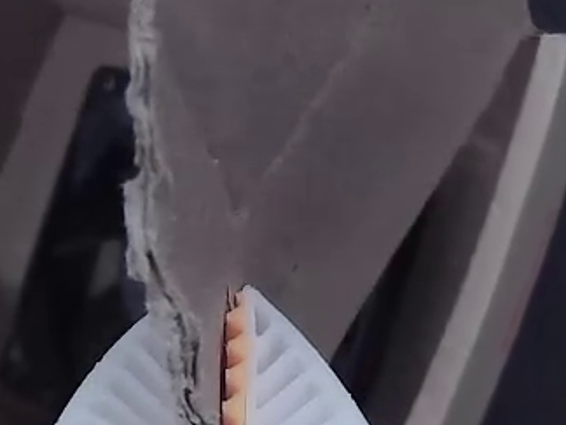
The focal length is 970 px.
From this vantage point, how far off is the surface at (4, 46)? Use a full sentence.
In this image, the depth of the surface at (4, 46) is roughly 0.29 m.

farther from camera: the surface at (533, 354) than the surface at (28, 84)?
no

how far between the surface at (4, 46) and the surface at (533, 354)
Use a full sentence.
Measured point to point, the surface at (4, 46) and the surface at (533, 354) are 0.19 m apart.

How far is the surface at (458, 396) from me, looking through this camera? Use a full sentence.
From where the picture was taken, the surface at (458, 396) is about 0.18 m away.

